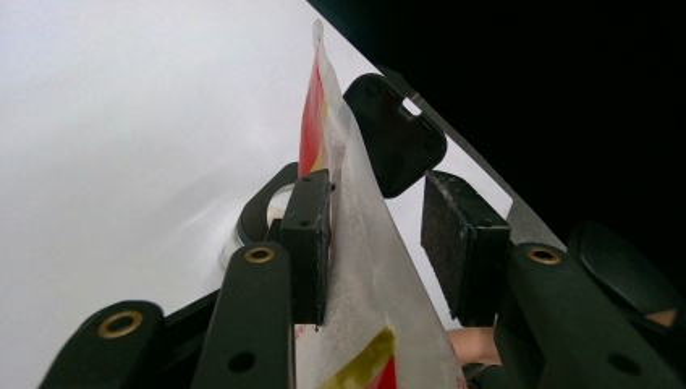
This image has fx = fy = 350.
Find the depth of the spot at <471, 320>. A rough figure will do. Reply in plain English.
Along the camera's viewing axis, the spot at <471, 320> is 9 cm out.
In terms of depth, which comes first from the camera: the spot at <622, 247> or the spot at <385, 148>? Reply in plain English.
Between the spot at <622, 247> and the spot at <385, 148>, the one more in the foreground is the spot at <385, 148>.
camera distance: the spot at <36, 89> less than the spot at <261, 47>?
yes
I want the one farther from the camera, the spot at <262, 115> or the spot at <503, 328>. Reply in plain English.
Depth comparison of the spot at <262, 115> and the spot at <503, 328>: the farther is the spot at <262, 115>.
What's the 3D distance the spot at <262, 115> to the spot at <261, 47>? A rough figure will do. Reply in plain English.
Going straight from the spot at <262, 115> to the spot at <261, 47> covers 9 cm.
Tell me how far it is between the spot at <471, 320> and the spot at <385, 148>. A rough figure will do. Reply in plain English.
The actual distance between the spot at <471, 320> and the spot at <385, 148> is close to 15 cm.
